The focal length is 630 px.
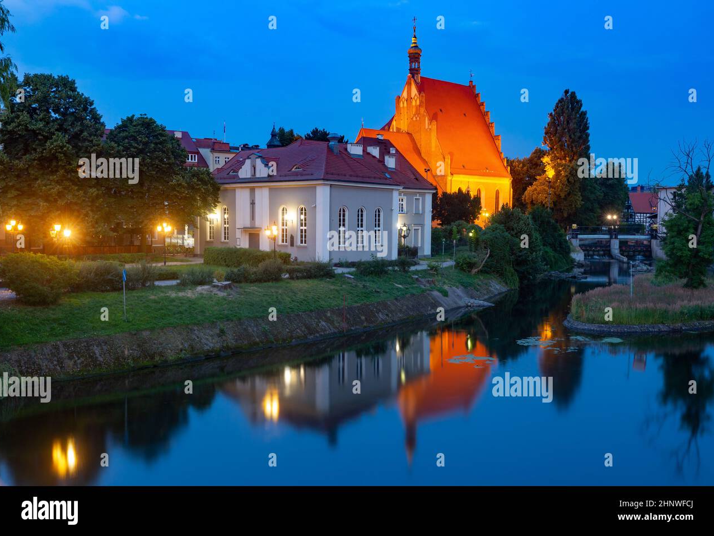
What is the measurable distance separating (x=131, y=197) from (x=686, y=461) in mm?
32279

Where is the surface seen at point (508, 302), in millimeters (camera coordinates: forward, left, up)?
(42214, -10177, -2309)

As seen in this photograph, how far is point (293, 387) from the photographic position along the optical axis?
68.6 ft

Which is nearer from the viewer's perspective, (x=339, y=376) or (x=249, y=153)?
(x=339, y=376)

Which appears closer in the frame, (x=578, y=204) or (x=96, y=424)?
(x=96, y=424)

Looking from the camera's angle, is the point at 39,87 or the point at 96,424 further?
the point at 39,87

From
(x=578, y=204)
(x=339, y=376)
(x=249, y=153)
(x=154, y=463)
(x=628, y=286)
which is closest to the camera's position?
(x=154, y=463)

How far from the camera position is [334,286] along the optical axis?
33094mm

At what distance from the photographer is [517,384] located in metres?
21.3

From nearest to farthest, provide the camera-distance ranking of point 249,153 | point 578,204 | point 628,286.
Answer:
point 628,286, point 249,153, point 578,204

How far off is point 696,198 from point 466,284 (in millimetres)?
15111

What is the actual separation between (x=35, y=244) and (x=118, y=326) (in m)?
17.5

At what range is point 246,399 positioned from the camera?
1941 centimetres

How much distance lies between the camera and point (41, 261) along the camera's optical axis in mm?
22802

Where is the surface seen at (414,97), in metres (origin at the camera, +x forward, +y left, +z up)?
(72.25, -6.56, 19.57)

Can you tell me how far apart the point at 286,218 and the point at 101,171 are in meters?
11.2

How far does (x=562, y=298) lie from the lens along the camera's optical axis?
44.3m

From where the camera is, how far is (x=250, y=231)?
4178cm

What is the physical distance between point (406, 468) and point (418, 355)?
39.0ft

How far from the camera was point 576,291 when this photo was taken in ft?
157

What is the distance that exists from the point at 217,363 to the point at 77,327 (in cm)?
503

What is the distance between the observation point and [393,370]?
2370 cm

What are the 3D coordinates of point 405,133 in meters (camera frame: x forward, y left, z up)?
(70.37, -5.45, 15.05)
